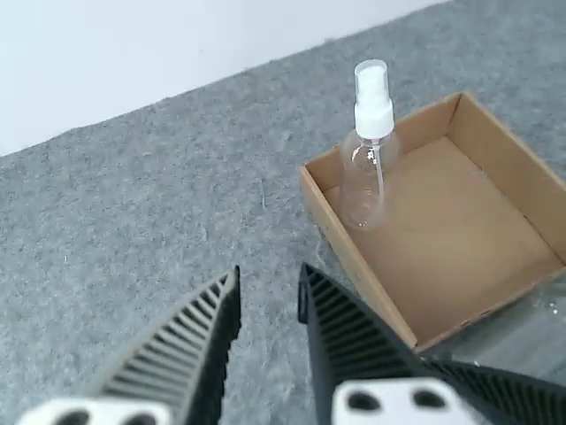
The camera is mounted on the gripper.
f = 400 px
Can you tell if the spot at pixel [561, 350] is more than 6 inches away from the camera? yep
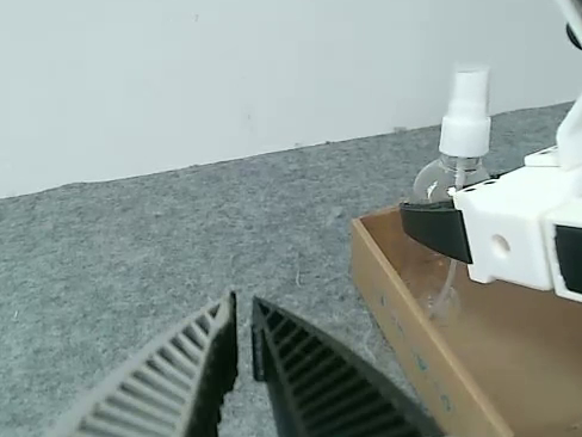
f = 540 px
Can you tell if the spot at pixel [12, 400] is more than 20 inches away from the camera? nope
